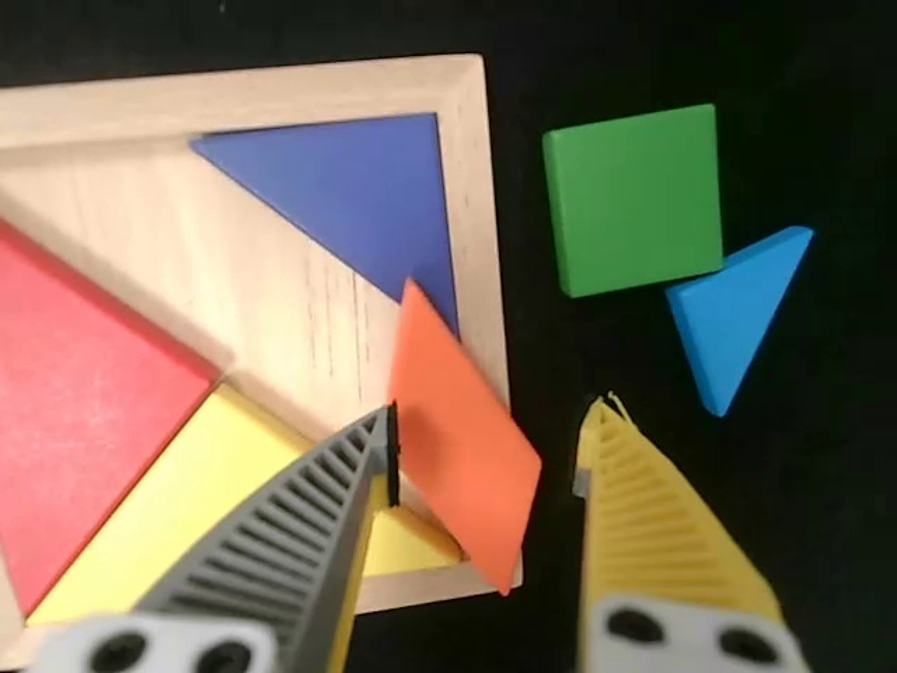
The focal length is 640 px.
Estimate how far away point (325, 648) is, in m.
0.082
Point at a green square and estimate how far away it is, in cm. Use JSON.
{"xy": [634, 196], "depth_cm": 13.7}
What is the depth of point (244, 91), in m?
0.126
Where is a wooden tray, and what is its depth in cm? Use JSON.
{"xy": [282, 91], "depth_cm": 12.7}
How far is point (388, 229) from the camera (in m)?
0.137
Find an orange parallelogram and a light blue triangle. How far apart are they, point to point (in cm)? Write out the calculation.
Orange parallelogram: pixel (456, 436), depth ≈ 14.8 cm
Light blue triangle: pixel (736, 316), depth ≈ 14.9 cm
Offset in the image plane ≈ 7.1 cm
Depth offset = 14.9 - 14.8 = 0.1 cm
Straight-line distance = √(offset in the image plane² + depth offset²) = √(7.1² + 0.1²) = 7.1 cm
